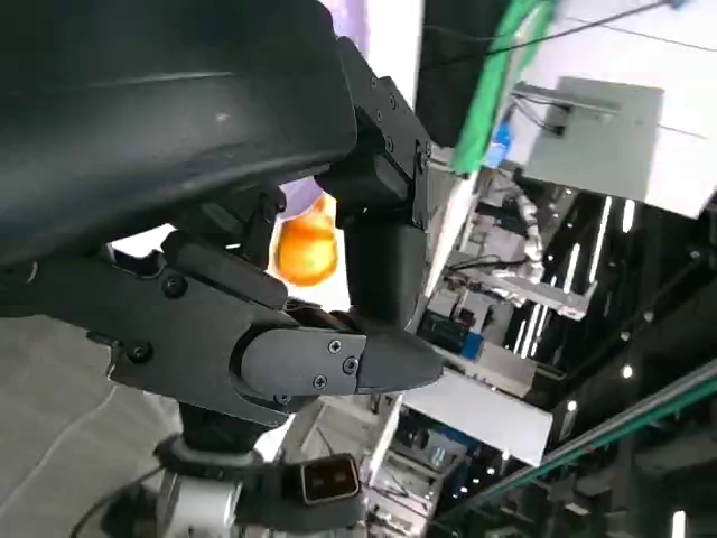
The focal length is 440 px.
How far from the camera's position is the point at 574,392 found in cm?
464.9

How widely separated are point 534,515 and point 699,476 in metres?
2.18

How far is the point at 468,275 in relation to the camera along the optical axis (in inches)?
99.27

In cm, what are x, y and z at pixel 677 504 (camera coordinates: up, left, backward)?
(-160.0, -212.7, -296.7)

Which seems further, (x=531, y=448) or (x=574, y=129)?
(x=531, y=448)

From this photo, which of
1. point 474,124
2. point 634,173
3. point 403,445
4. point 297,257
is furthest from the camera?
point 403,445

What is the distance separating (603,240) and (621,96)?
13.368 ft

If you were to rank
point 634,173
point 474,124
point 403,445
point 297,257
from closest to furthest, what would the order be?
point 297,257 < point 474,124 < point 634,173 < point 403,445

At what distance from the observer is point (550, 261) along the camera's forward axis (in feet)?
17.06

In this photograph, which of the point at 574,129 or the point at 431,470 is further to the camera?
the point at 431,470

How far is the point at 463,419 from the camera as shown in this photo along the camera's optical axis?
8.006ft

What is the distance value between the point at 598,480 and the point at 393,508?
69.65 inches

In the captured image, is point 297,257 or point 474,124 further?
point 474,124

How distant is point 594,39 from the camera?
1764 millimetres

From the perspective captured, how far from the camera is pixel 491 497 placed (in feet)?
15.48

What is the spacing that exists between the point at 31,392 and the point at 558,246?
5.27 m

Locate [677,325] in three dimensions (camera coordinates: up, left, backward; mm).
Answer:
(-447, -2541, -3547)

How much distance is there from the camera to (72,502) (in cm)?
116.1

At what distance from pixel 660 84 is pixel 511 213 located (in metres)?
0.80

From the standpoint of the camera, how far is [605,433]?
3.64 meters

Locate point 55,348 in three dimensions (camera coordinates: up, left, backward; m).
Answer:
(-0.174, 0.693, -0.979)

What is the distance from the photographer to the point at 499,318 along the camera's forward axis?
206.69 inches

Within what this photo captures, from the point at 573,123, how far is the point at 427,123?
0.65 metres
